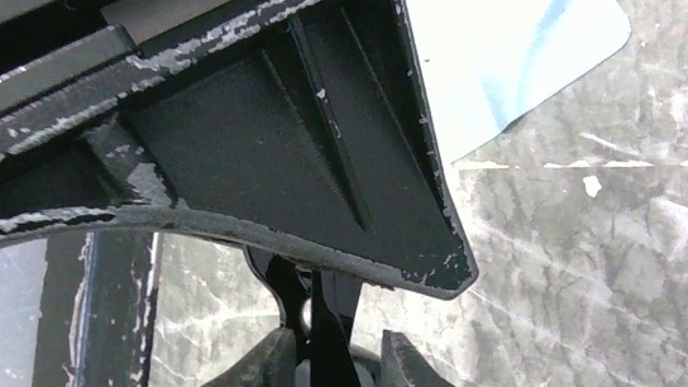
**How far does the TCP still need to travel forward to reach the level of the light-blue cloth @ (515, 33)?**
about 0.165 metres

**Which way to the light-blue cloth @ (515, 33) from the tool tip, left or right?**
right

